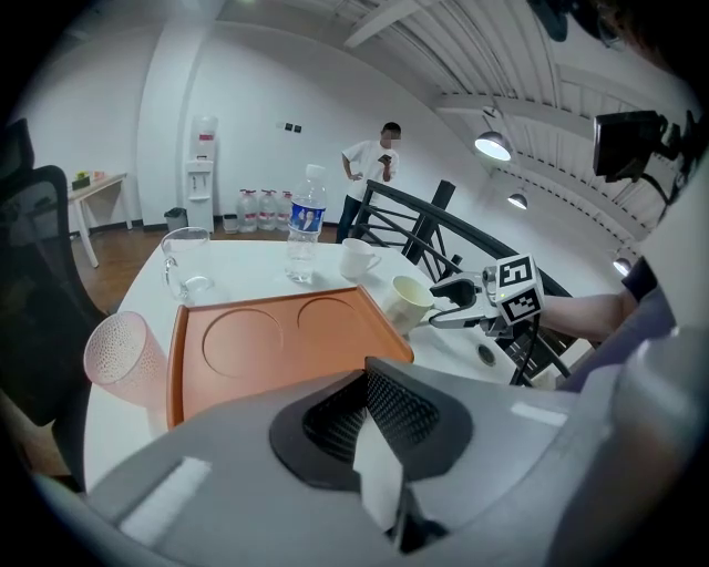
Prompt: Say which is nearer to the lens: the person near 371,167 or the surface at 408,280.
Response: It looks like the surface at 408,280 is nearer.

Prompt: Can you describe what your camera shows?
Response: A white table holds an orange-brown tray, cups, a clear glass mug and a plastic bottle, while someone holds a gripper at the right and a person in a white shirt stands in the background.

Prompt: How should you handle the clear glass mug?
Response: Grip it gently by its handle or sides and keep it upright, since it could break.

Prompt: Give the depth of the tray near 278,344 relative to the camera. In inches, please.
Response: The depth is 6.1 in.

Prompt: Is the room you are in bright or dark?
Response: Bright

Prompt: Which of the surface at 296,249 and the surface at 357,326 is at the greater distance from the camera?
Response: The surface at 296,249 sits farther back.

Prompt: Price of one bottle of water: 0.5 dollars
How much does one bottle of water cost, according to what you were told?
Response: 0.5 dollars

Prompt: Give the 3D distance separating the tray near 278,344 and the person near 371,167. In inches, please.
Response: Somewhere around 72.2 in.

